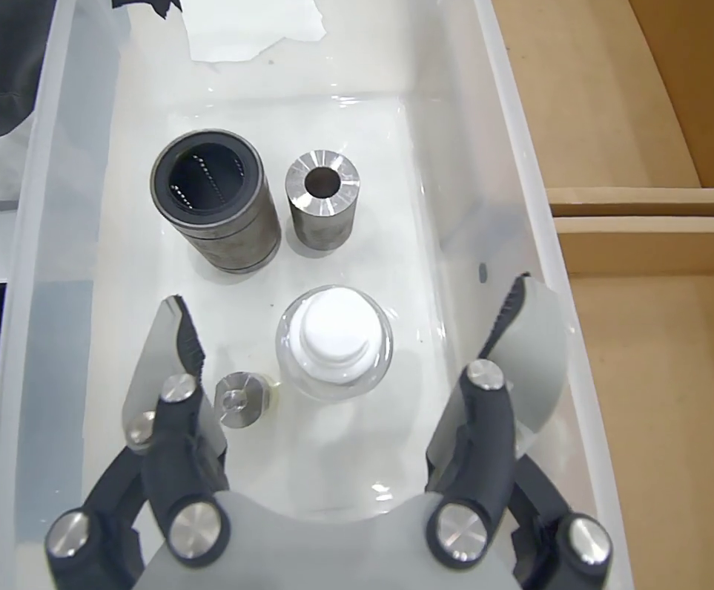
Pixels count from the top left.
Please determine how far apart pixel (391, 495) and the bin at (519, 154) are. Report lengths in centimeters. Somewhere around 18.2 centimeters.
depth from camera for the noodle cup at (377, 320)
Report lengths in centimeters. I don't see a noodle cup.
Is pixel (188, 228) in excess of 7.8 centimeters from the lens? Yes
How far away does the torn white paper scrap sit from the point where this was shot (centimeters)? Estimated at 18.2 centimeters.
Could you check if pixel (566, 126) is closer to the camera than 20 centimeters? No
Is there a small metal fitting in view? Yes
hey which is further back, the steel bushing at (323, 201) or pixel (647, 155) Pixel (647, 155) is farther.
